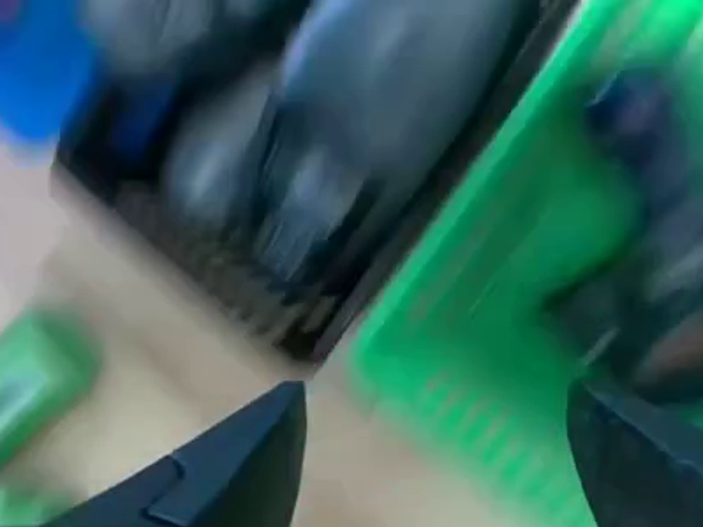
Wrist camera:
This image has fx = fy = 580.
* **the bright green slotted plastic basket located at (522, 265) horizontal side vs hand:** Right.
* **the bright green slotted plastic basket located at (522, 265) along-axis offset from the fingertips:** 3.6 in.
